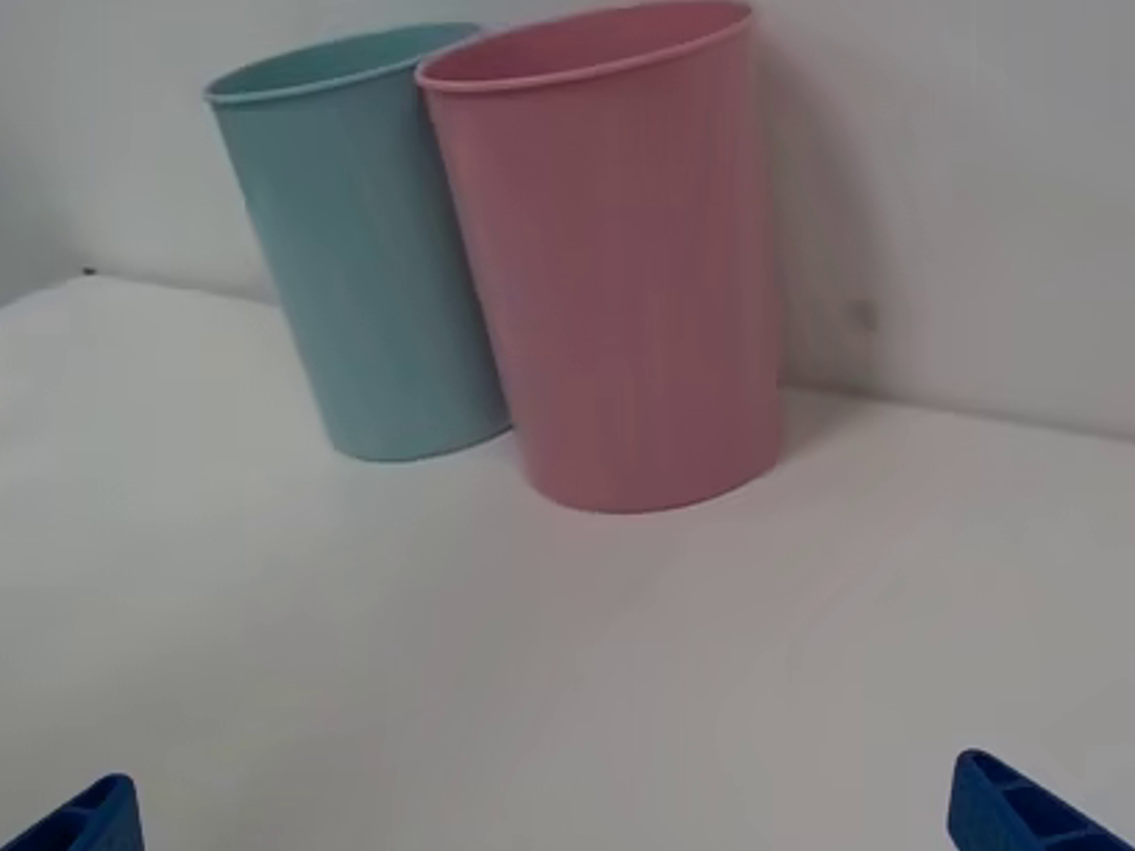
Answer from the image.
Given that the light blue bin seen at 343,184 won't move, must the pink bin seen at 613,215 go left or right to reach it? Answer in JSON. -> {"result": "left"}
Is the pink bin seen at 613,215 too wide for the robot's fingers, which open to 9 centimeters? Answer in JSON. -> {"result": true}
